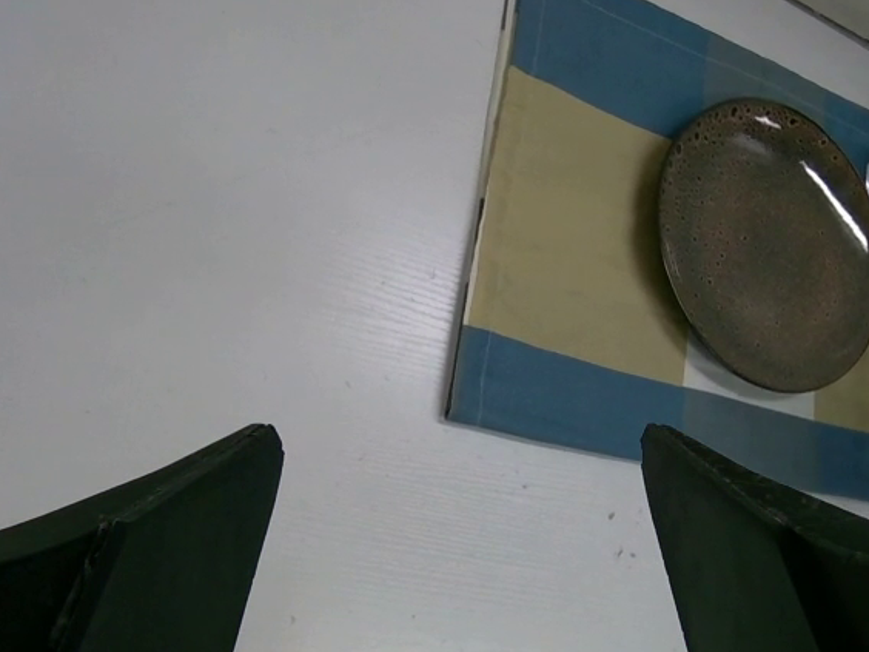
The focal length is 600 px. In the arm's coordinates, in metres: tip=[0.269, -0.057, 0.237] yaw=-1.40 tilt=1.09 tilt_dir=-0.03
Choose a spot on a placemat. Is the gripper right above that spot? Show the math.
Placemat: at (577, 355)
Going straight down, the gripper lands at: (338, 455)
Gap right in the image ≈ 0.161 m
Gap up in the image ≈ 0.070 m
Image right, in the arm's axes = (cos(yaw), sin(yaw)) = (cos(-1.40), sin(-1.40)) = (0.170, -0.985)
Image up, in the arm's axes = (-sin(yaw), cos(yaw)) = (0.985, 0.170)
Move = gap right × image right + gap up × image up = 0.161 × (0.170, -0.985) + 0.070 × (0.985, 0.170) = (0.096, -0.147) m
Goal = tip + move = (0.269, -0.057) + (0.096, -0.147) = (0.365, -0.204) m
Distance to move = √(0.096² + (-0.147)²) = 0.176 m
Lined up (within 0.02 m)? 0.176 ≥ 0.02, so no
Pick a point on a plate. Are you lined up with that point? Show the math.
Plate: at (772, 245)
Going straight down, the gripper lands at: (338, 455)
Gap right in the image ≈ 0.345 m
Gap up in the image ≈ 0.171 m
Image right, in the arm's axes = (cos(yaw), sin(yaw)) = (cos(-1.40), sin(-1.40)) = (0.170, -0.985)
Image up, in the arm's axes = (-sin(yaw), cos(yaw)) = (0.985, 0.170)
Move = gap right × image right + gap up × image up = 0.345 × (0.170, -0.985) + 0.171 × (0.985, 0.170) = (0.227, -0.311) m
Goal = tip + move = (0.269, -0.057) + (0.227, -0.311) = (0.496, -0.368) m
Distance to move = √(0.227² + (-0.311)²) = 0.385 m
Lined up (within 0.02 m)? 0.385 ≥ 0.02, so no
